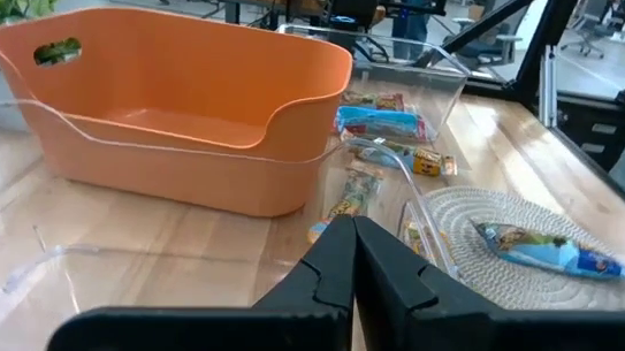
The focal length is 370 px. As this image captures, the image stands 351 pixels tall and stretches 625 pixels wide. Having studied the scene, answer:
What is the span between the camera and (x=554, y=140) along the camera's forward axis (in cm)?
54.6

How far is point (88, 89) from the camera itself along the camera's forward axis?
0.394m

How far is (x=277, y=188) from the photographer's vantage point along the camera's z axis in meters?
0.296

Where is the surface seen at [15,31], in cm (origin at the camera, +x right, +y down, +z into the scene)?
(-24.5, -11.9, 31.1)

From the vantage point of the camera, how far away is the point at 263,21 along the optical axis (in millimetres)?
1596

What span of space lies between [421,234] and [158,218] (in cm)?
21.7

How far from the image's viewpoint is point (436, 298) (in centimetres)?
6.0

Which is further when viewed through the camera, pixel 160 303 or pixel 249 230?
pixel 249 230

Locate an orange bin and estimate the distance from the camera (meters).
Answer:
(172, 109), 0.461 meters

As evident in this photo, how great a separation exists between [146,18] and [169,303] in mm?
318

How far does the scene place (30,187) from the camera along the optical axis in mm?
318

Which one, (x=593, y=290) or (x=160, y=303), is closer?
(x=160, y=303)

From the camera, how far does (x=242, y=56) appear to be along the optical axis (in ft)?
1.344

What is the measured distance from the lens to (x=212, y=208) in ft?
1.058

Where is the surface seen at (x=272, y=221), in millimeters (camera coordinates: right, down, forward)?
(-34, 39, 318)

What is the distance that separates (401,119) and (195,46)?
26.2 cm

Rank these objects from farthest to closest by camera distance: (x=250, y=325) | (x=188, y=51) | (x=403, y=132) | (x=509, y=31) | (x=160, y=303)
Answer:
(x=509, y=31) > (x=403, y=132) > (x=188, y=51) > (x=160, y=303) > (x=250, y=325)

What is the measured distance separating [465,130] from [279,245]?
36.9cm
